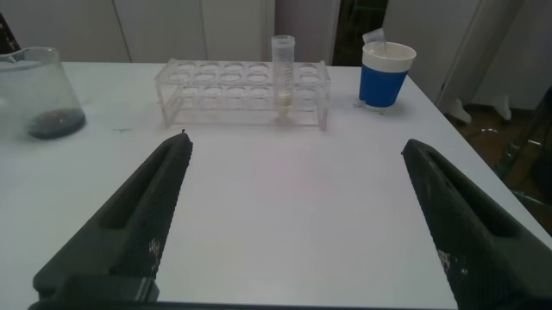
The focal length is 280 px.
the surface at 19,34 vs the surface at 207,271 nearer: The surface at 207,271
the surface at 224,67 z distance from camera: 16.7 in
the surface at 399,32 distance from viewpoint: 56.4 in
line length the surface at 207,271 to the surface at 418,263: 7.5 in
the surface at 245,43 depth value: 44.4 in
